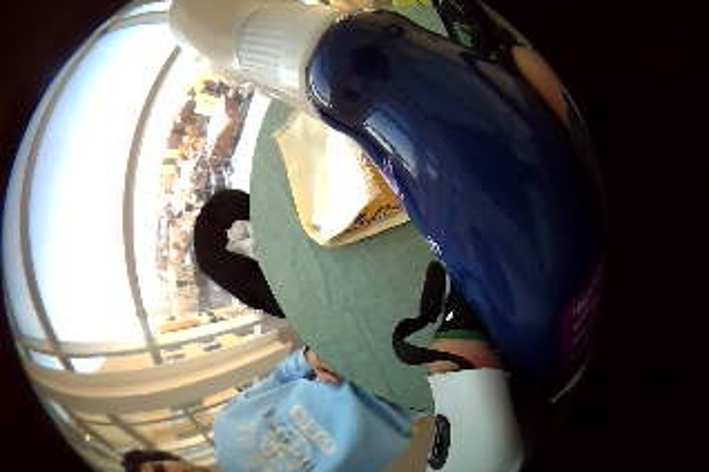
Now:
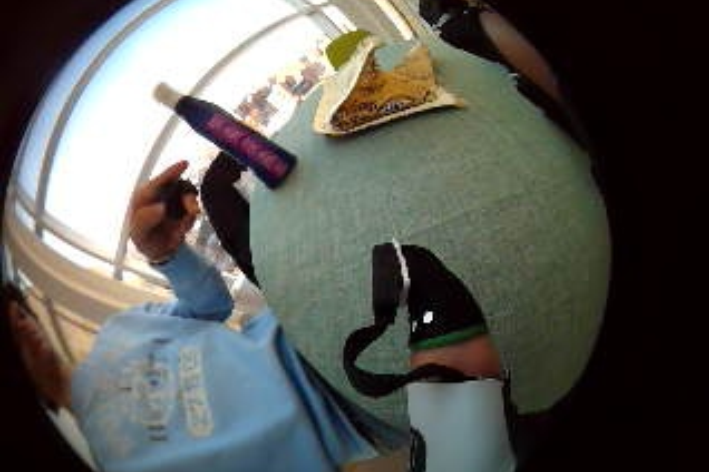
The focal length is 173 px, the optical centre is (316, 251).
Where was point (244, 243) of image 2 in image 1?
[265, 296]
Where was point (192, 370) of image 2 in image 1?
[308, 422]
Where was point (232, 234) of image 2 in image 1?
[250, 289]
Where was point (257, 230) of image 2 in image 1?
[295, 318]
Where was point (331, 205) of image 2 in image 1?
[355, 313]
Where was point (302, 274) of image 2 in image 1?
[352, 356]
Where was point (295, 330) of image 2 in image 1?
[361, 383]
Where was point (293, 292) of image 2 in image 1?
[351, 365]
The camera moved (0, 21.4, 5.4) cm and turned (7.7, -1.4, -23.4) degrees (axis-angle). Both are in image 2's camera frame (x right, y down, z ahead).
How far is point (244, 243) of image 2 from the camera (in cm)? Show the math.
In image 1: (265, 296)
Lens distortion: small
Corrected for the turn = (265, 296) rotated by (-7.7, 1.4, 23.4) degrees = (249, 296)
Disparity in y = 296 − 243 = 53 px
Pixels from centre = 296 − 251 = 45 px
Depth = (focal length × move down − pixels from centre × move ahead) ÷ disparity = (173 × 21.4 − 45 × 5.4) ÷ 53 = (3702.2 − 243) ÷ 53 = 3459.2 ÷ 53 = 65.3 cm
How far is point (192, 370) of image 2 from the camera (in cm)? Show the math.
In image 1: (308, 422)
Lens distortion: too large to triangulate
Estimated depth ≈ 17.4 cm
